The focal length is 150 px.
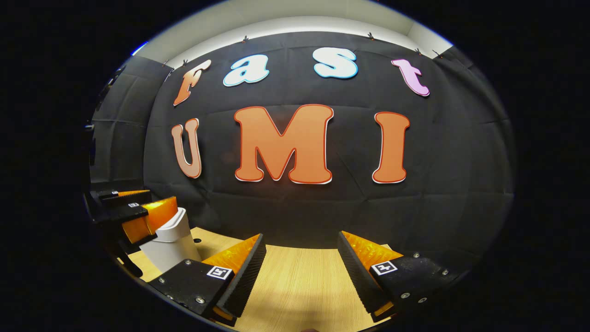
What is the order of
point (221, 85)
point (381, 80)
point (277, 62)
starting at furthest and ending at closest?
1. point (221, 85)
2. point (277, 62)
3. point (381, 80)

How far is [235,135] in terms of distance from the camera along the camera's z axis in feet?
1.686

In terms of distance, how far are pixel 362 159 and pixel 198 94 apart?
2.731ft

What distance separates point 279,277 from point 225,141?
2.058ft

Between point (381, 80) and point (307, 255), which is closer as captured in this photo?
point (381, 80)

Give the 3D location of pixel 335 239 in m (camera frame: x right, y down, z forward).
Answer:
(0.172, 0.337, 0.553)

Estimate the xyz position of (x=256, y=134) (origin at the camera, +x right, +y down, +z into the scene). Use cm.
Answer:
(-13.9, -14.2, 49.5)

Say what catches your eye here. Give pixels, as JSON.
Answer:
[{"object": "bin", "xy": [170, 239]}]

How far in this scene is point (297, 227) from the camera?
558mm

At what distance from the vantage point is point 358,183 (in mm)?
483

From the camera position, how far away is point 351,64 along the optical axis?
42.2 cm

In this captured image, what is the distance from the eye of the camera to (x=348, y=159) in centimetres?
47.3

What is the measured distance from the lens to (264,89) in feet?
1.582

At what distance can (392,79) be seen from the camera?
1.300 feet

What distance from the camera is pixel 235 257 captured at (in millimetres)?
91

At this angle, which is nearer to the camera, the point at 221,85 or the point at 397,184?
the point at 397,184

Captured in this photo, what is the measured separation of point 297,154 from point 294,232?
0.368 metres

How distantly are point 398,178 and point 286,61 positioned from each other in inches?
27.74
